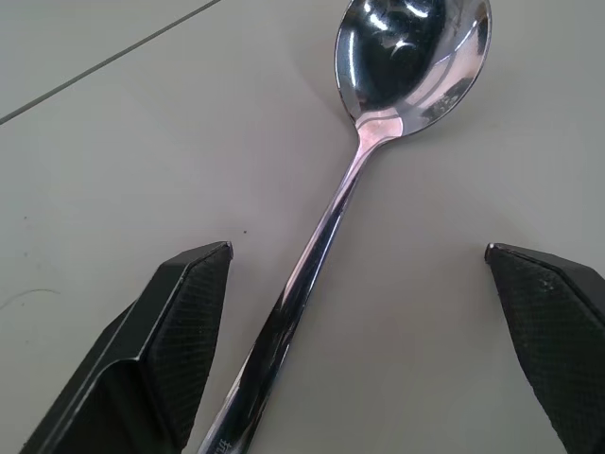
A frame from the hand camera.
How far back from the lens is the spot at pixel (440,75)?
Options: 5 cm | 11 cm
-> 11 cm
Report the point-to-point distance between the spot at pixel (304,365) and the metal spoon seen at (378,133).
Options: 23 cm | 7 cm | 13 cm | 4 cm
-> 7 cm
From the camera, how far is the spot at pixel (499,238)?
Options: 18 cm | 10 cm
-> 10 cm
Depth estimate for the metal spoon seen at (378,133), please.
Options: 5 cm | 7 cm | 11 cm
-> 11 cm
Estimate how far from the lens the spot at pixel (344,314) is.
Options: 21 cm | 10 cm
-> 10 cm
